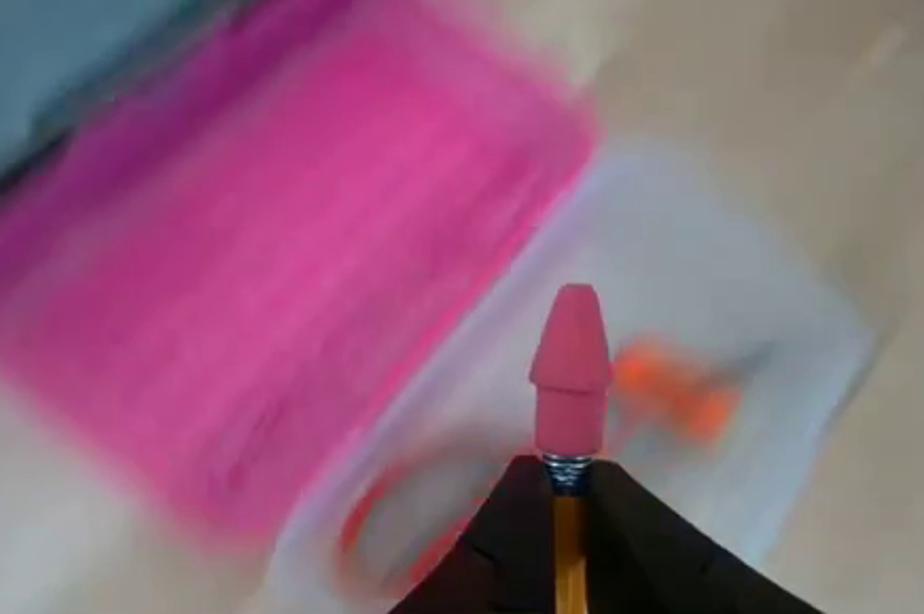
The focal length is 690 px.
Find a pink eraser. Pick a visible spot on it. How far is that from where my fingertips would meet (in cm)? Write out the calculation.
Where the fingertips would meet: pixel (576, 497), depth ≈ 11.0 cm
Pink eraser: pixel (571, 369), depth ≈ 9.8 cm
Ahead = object depth − fingertip depth = 9.8 − 11.0 = -1.2 cm
Right of the fingertips ≈ -0.2 cm
Down from the fingertips ≈ -2.0 cm
Straight-line distance = √(ahead² + right² + down²) = √((-1.2)² + (-0.2)² + (-2.0)²) = 2.3 cm
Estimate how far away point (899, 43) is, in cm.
39.3
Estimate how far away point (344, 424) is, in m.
0.263
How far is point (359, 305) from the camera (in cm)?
27.7
